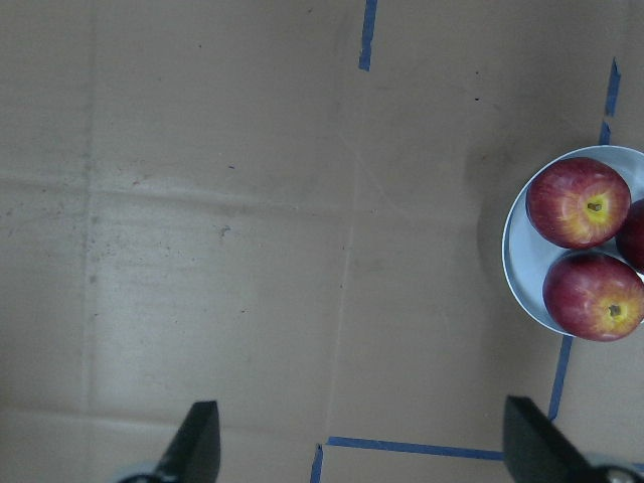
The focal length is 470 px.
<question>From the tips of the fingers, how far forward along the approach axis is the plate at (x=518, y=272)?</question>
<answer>29.9 centimeters.</answer>
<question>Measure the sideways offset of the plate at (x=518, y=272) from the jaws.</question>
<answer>About 17.8 centimeters right, I think.</answer>
